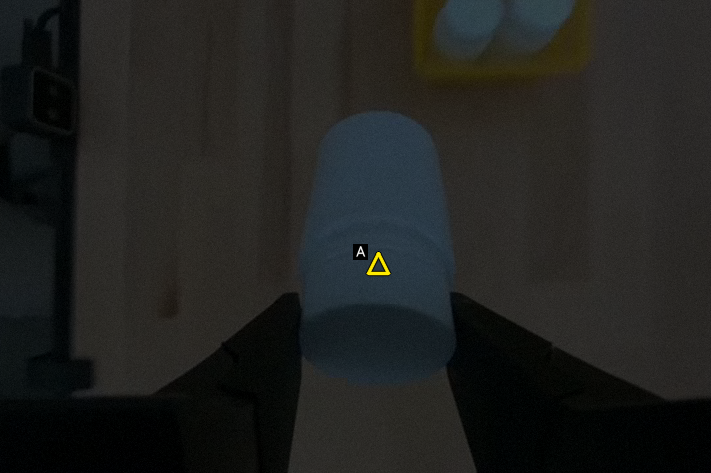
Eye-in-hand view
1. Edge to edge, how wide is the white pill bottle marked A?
about 36 millimetres
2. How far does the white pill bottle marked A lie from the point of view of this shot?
about 89 millimetres
